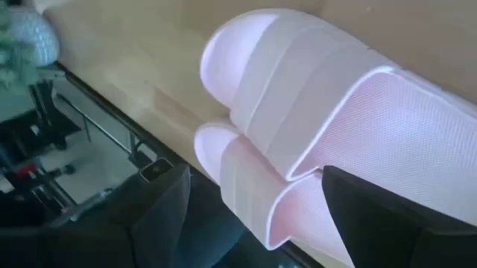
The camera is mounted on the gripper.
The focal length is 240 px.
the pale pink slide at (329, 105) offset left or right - right by 3.8 cm
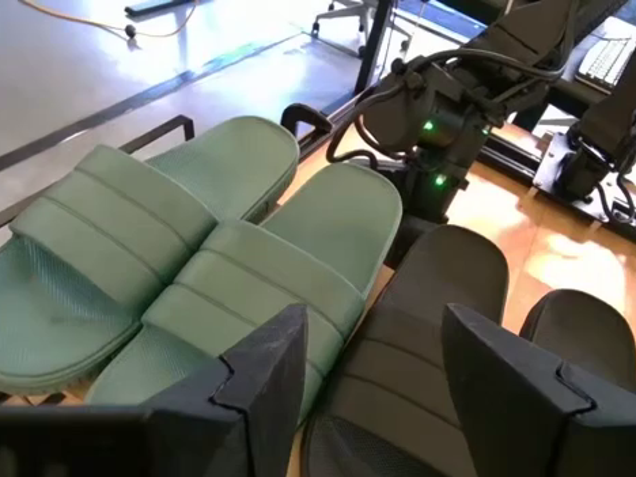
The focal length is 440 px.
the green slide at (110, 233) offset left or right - left by 11.8 cm
